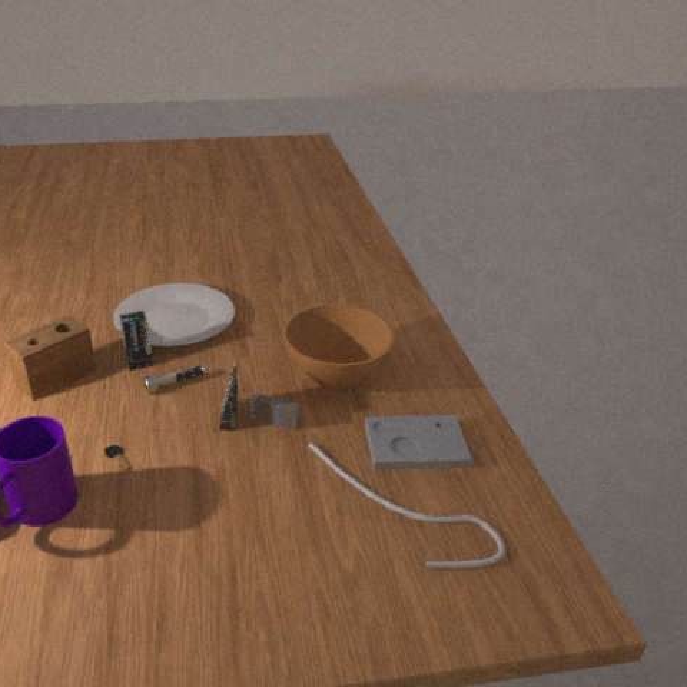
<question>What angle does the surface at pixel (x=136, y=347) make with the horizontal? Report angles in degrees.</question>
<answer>90 deg</answer>
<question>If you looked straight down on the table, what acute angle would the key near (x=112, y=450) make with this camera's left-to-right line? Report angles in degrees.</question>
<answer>49 deg</answer>
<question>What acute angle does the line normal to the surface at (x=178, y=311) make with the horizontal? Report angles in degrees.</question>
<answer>90 deg</answer>
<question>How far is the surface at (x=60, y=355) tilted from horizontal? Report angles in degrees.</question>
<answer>90 deg</answer>
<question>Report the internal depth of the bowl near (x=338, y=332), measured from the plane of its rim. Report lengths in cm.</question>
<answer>7.1 cm</answer>
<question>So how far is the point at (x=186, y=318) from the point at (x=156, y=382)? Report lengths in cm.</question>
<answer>19.4 cm</answer>
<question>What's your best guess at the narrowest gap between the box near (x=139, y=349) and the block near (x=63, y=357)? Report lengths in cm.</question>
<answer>4.5 cm</answer>
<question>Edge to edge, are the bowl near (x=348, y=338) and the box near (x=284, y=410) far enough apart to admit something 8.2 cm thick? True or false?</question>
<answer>false</answer>
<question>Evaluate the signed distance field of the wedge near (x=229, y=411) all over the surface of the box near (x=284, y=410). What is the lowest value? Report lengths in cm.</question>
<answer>1.9 cm</answer>
